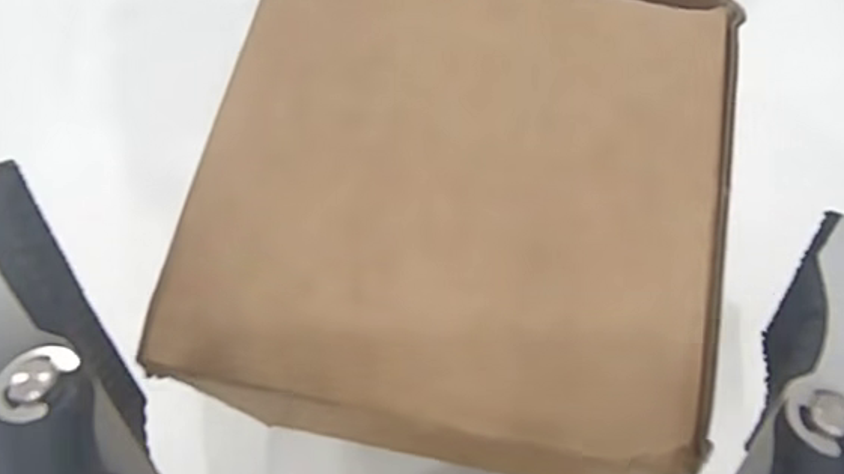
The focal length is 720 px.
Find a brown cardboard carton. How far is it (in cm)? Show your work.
Location: (456, 215)
Edge pixels: (220, 110), (724, 215)
Apparent size = √((724 − 220)² + (215 − 110)²) = 515 px
Real size ≈ 8.7 cm
Depth = focal length × real size / apparent size = 720 × 8.7 / 515 = 12.2 cm
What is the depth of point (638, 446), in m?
0.103
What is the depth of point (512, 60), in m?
0.128
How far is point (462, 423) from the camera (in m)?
0.105
